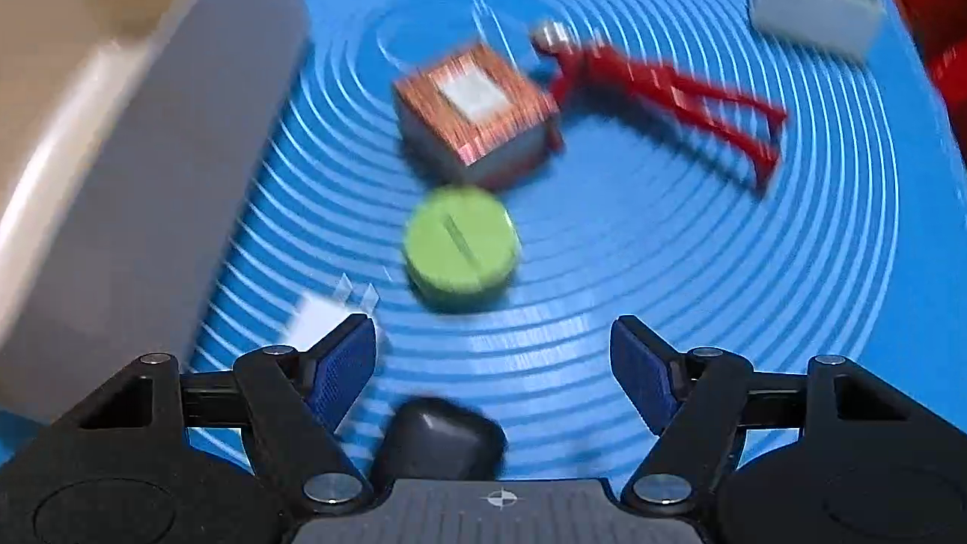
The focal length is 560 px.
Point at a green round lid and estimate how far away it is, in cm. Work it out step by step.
Pixel: (461, 245)
Edge pixels: (446, 187), (475, 305)
Apparent span = √((475 − 446)² + (305 − 187)²) = 122 px
Actual span ≈ 5.2 cm
Depth = focal length × actual span / apparent span = 560 × 5.2 / 122 = 23.9 cm
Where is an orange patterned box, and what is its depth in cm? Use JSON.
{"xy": [476, 114], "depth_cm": 24.0}
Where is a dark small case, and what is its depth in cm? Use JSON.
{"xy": [446, 436], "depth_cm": 17.8}
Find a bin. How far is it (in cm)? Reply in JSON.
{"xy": [94, 92], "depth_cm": 30.3}
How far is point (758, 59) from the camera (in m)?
0.316
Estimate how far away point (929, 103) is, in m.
0.301
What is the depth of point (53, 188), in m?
0.256
